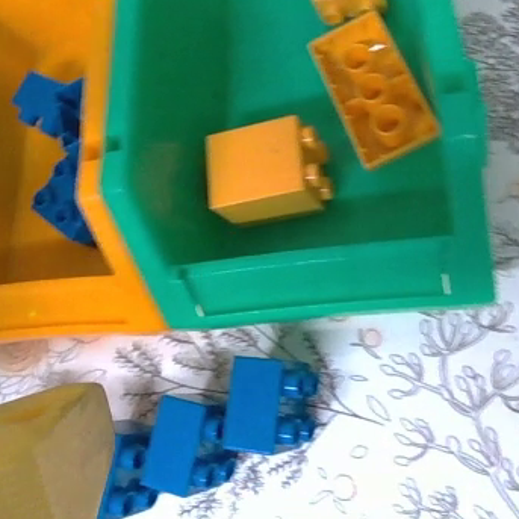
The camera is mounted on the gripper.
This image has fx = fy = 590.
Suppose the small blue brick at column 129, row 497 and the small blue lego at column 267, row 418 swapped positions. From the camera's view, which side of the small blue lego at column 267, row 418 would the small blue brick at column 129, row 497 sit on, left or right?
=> Right
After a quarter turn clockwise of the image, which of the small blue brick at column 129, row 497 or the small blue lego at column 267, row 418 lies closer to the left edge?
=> The small blue brick
